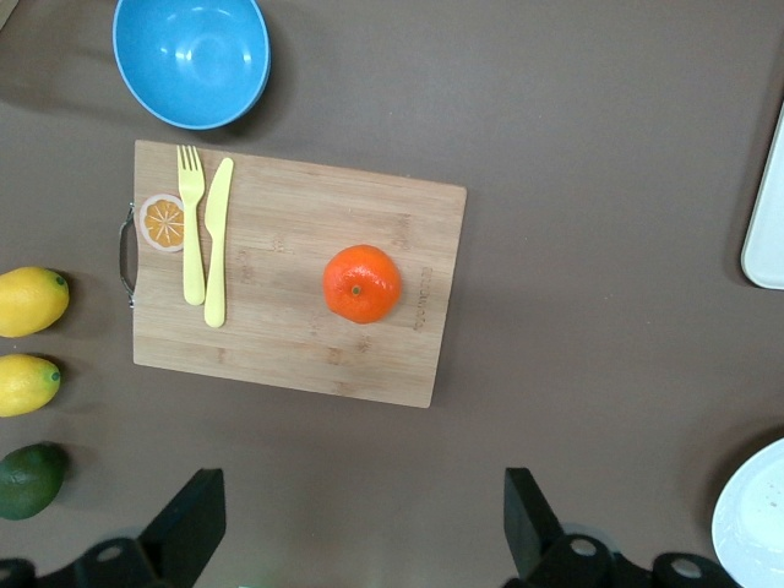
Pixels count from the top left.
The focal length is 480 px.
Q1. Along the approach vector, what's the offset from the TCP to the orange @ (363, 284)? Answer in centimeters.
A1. Still 26.7 cm.

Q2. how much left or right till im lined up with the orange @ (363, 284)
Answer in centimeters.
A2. Estimate: 1.9 cm to the left.

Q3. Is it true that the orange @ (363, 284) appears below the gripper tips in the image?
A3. No.

